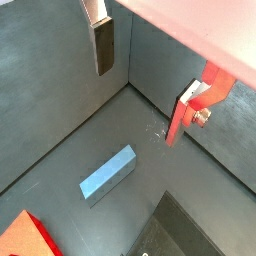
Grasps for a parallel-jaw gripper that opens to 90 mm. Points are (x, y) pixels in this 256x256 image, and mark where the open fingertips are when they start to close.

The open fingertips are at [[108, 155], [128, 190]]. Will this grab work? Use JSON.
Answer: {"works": true}

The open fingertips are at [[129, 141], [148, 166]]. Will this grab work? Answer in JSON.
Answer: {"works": false, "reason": "slips"}

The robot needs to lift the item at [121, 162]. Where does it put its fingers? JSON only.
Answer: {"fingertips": [[104, 159], [107, 210]]}

